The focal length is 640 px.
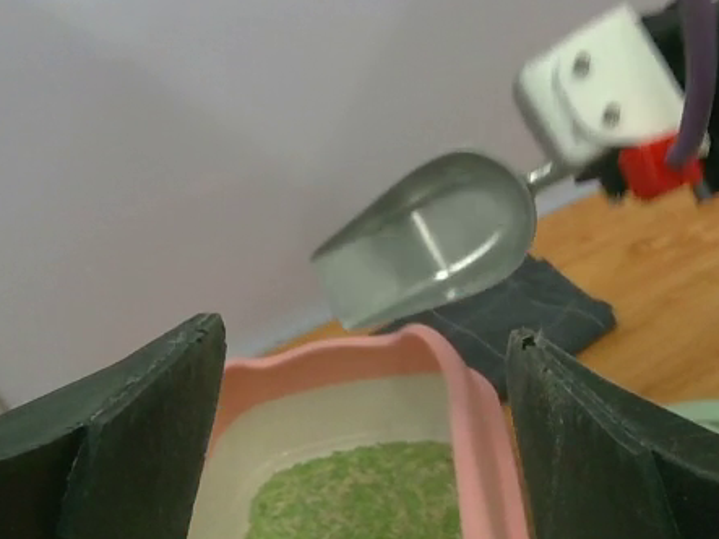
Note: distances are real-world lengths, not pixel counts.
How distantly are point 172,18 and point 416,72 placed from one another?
28.8 centimetres

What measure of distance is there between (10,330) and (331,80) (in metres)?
0.47

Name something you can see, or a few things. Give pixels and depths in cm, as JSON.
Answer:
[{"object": "scoop", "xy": [429, 237], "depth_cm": 39.2}, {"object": "litter", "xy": [356, 534], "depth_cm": 56.3}]

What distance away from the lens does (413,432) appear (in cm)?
62.8

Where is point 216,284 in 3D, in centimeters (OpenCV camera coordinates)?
(-17.9, 1.9, 79.8)

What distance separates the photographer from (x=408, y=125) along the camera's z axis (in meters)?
0.79

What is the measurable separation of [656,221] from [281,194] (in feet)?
1.57

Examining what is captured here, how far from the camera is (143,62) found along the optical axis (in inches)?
25.92

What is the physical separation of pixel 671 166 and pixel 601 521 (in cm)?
14.8

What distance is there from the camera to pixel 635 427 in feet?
0.28

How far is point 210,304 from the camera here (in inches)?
31.73

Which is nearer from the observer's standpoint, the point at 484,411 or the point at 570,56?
the point at 570,56

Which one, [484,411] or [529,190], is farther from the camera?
[484,411]

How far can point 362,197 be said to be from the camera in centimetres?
81.4

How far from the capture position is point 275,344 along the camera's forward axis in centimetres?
85.2

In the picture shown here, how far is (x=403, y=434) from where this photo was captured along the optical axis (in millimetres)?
632

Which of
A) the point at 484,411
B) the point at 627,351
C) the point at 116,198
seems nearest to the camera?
the point at 484,411

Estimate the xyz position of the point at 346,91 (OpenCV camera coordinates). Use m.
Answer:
(-0.015, -0.211, 0.747)
